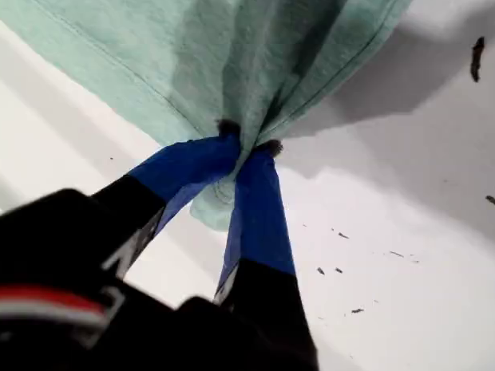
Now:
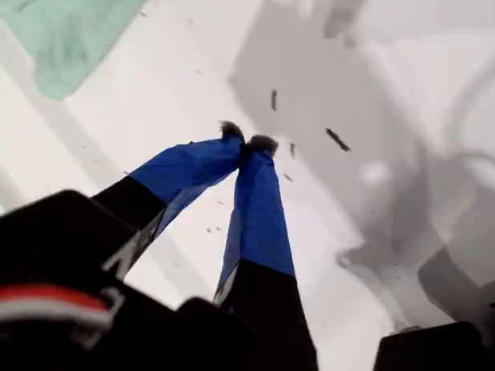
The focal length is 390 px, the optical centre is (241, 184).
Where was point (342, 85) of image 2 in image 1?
out of view
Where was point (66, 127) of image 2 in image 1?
[93, 151]
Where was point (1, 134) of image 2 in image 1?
[17, 162]
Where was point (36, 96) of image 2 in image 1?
[48, 116]
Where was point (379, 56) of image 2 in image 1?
out of view
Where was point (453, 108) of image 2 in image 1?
out of view
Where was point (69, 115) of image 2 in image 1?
[94, 136]
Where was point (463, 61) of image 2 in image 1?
out of view
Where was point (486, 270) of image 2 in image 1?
out of view
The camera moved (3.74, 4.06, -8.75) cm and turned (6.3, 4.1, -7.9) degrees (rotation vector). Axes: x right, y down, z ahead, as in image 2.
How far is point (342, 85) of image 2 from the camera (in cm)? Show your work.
Same point in image 1: out of view, so can't triangulate
Estimated depth ≈ 19.2 cm
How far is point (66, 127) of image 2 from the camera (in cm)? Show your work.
Same point in image 1: (93, 151)
Lens distortion: small
Corrected for the turn = (93, 151) rotated by (-6.3, -4.1, 7.9) degrees = (64, 171)
Parallax in y = 171 - 127 = 44 px
Pixels from centre = 171 - 184 = -13 px
Depth = (focal length * move down - pixels from centre * move ahead) / parallax = (390 * 4.06 - (-13) * (-8.75)) / 44 = (1583.4 - 113.75) / 44 = 1469.65 / 44 = 33.4 cm
